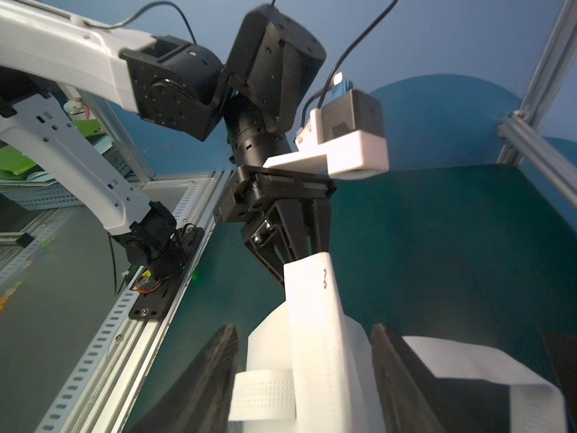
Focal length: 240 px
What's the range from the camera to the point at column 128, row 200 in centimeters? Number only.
40

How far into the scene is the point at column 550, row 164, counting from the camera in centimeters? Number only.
45

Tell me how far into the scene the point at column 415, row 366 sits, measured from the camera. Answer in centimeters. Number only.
7

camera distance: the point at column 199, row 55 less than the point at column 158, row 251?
yes

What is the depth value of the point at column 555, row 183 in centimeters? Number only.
44

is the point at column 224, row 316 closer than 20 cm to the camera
no

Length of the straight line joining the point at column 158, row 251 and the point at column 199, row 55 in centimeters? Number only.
32

